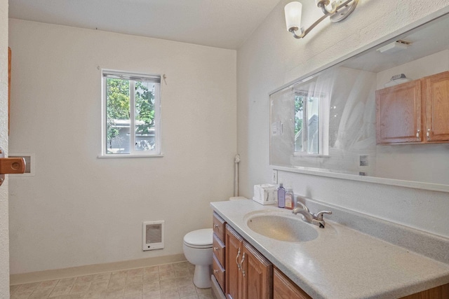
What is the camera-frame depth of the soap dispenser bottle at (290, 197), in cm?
163.6
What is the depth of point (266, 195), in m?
1.762
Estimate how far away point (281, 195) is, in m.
1.670
